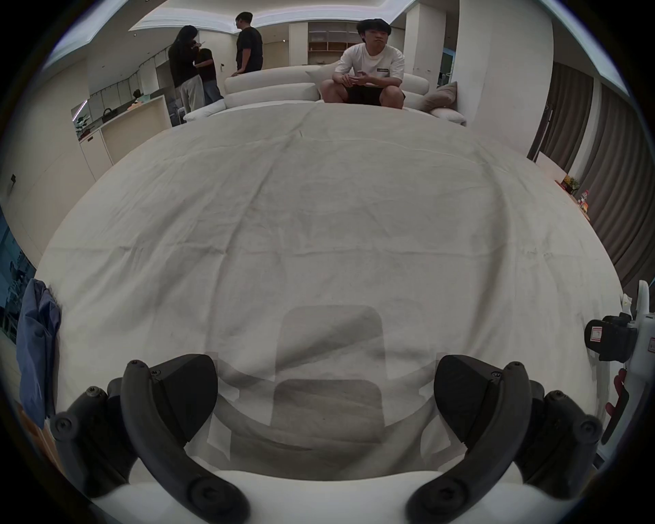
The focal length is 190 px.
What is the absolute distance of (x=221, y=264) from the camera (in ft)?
0.357

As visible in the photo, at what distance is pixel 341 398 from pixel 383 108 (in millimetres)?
737

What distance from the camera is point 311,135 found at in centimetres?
24.9

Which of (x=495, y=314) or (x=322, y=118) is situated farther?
(x=322, y=118)

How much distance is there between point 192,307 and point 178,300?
13 mm

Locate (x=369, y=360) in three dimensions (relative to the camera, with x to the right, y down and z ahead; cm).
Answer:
(1.9, 4.4, 7.9)

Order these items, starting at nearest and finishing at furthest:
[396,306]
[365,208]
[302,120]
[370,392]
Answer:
[370,392], [396,306], [365,208], [302,120]

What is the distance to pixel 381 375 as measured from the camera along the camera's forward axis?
7.5 cm

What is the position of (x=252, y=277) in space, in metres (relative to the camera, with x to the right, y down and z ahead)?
(-0.042, 0.008, 0.104)

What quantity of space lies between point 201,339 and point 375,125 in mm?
415

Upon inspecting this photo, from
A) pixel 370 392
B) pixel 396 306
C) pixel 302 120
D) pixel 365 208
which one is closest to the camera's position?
pixel 370 392

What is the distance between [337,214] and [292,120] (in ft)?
1.059

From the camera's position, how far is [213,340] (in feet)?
0.268

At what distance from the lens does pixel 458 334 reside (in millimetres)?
85

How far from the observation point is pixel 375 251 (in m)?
0.116

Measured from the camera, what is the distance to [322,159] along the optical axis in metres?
0.194

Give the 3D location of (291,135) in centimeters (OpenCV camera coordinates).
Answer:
(-5.5, -19.3, 25.1)

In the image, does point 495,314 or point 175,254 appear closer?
point 495,314

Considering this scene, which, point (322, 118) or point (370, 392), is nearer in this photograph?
point (370, 392)

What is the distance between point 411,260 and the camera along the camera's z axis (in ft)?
0.370

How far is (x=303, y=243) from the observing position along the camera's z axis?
119mm

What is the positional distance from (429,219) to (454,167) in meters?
0.157

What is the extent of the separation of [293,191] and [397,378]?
0.149m
